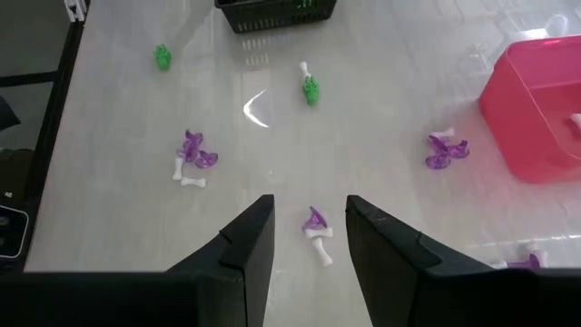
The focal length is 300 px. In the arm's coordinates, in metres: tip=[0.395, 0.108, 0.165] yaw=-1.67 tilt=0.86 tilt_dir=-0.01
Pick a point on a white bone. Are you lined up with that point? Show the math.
White bone: pixel (318, 242)
Where the gripper would land if lowered vertically: (320, 274)
Error right in the image: about -0.001 m
Error up in the image: about 0.026 m
Image right, in the arm's axes = (cos(yaw), sin(yaw)) = (cos(-1.67), sin(-1.67)) = (-0.099, -0.995)
Image up, in the arm's axes = (-sin(yaw), cos(yaw)) = (0.995, -0.099)
Move = error right * image right + error up * image up = -0.001 * (-0.099, -0.995) + 0.026 * (0.995, -0.099) = (0.026, -0.002) m
New position = tip + move = (0.395, 0.108) + (0.026, -0.002) = (0.421, 0.106) m
Distance to move = sqrt(0.026^2 + (-0.002)^2) = 0.026 m
Lined up (within 0.02 m)? 0.026 >= 0.02, so no
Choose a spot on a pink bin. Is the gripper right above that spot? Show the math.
Pink bin: pixel (529, 101)
Where the gripper would land if lowered vertically: (320, 274)
Error right in the image: about 0.183 m
Error up in the image: about 0.129 m
Image right, in the arm's axes = (cos(yaw), sin(yaw)) = (cos(-1.67), sin(-1.67)) = (-0.099, -0.995)
Image up, in the arm's axes = (-sin(yaw), cos(yaw)) = (0.995, -0.099)
Move = error right * image right + error up * image up = 0.183 * (-0.099, -0.995) + 0.129 * (0.995, -0.099) = (0.110, -0.195) m
New position = tip + move = (0.395, 0.108) + (0.110, -0.195) = (0.505, -0.087) m
Distance to move = sqrt(0.110^2 + (-0.195)^2) = 0.224 m
Lined up (within 0.02 m)? 0.224 >= 0.02, so no
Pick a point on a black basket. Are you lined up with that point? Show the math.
Black basket: pixel (252, 14)
Where the gripper would land if lowered vertically: (320, 274)
Error right in the image: about -0.069 m
Error up in the image: about 0.293 m
Image right, in the arm's axes = (cos(yaw), sin(yaw)) = (cos(-1.67), sin(-1.67)) = (-0.099, -0.995)
Image up, in the arm's axes = (-sin(yaw), cos(yaw)) = (0.995, -0.099)
Move = error right * image right + error up * image up = -0.069 * (-0.099, -0.995) + 0.293 * (0.995, -0.099) = (0.298, 0.040) m
New position = tip + move = (0.395, 0.108) + (0.298, 0.040) = (0.693, 0.148) m
Distance to move = sqrt(0.298^2 + 0.040^2) = 0.301 m
Lined up (within 0.02 m)? 0.301 >= 0.02, so no
